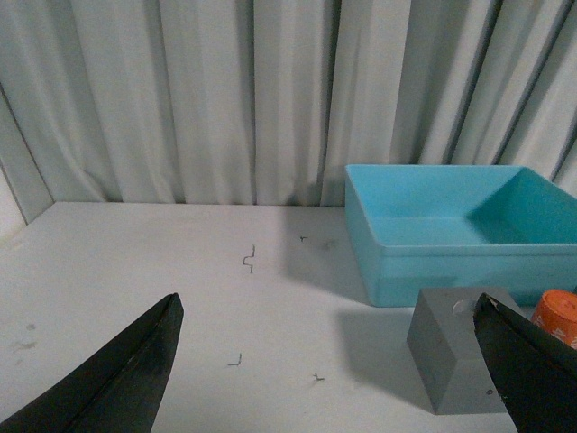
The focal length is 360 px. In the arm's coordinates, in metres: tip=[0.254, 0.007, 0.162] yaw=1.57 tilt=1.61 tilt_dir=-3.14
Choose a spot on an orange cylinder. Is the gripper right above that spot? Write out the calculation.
Orange cylinder: at (555, 311)
Going straight down, the gripper lands: below the image
Offset right in the image ≈ 0.256 m
Offset up in the image ≈ 0.185 m
Image right, in the arm's axes = (cos(yaw), sin(yaw)) = (cos(1.57), sin(1.57)) = (0.001, 1.000)
Image up, in the arm's axes = (-sin(yaw), cos(yaw)) = (-1.000, 0.001)
Move = offset right · image right + offset up · image up = 0.256 · (0.001, 1.000) + 0.185 · (-1.000, 0.001) = (-0.185, 0.256) m
Target = tip + move = (0.254, 0.007) + (-0.185, 0.256) = (0.069, 0.263) m
Length of the move = √((-0.185)² + 0.256²) = 0.316 m
Lined up (within 0.02 m)? 0.316 ≥ 0.02, so no
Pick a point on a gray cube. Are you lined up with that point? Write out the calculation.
Gray cube: at (442, 340)
Going straight down, the gripper lands: below the image
Offset right in the image ≈ 0.136 m
Offset up in the image ≈ 0.155 m
Image right, in the arm's axes = (cos(yaw), sin(yaw)) = (cos(1.57), sin(1.57)) = (0.001, 1.000)
Image up, in the arm's axes = (-sin(yaw), cos(yaw)) = (-1.000, 0.001)
Move = offset right · image right + offset up · image up = 0.136 · (0.001, 1.000) + 0.155 · (-1.000, 0.001) = (-0.155, 0.136) m
Target = tip + move = (0.254, 0.007) + (-0.155, 0.136) = (0.099, 0.143) m
Length of the move = √((-0.155)² + 0.136²) = 0.206 m
Lined up (within 0.02 m)? 0.206 ≥ 0.02, so no
